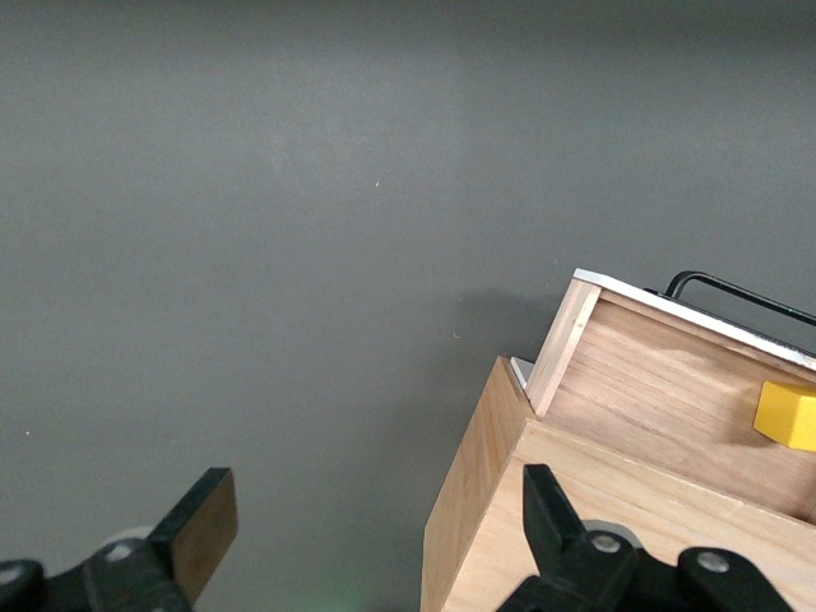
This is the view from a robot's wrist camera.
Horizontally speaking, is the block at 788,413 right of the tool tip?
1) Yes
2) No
1)
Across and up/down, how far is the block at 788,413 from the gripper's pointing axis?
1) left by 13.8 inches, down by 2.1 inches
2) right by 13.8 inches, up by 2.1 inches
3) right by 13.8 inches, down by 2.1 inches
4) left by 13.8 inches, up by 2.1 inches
3)
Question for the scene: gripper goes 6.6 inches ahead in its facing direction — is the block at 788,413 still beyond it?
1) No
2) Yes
2)
